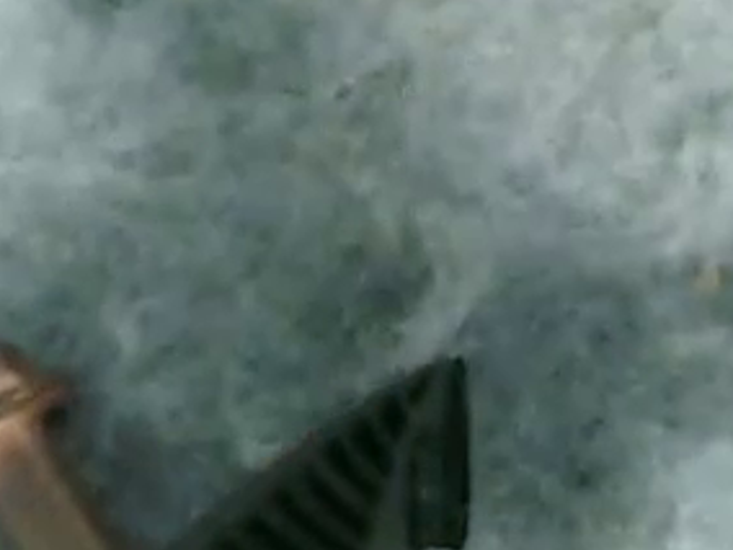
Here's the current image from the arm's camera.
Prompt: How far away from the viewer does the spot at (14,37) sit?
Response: 17.0 centimeters.

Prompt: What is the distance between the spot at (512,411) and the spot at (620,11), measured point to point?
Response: 5.8 centimeters.

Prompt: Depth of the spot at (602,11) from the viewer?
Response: 16.0 centimeters.

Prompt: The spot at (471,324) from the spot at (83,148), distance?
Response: 5.8 centimeters.

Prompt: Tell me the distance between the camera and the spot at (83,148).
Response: 16.5 centimeters.

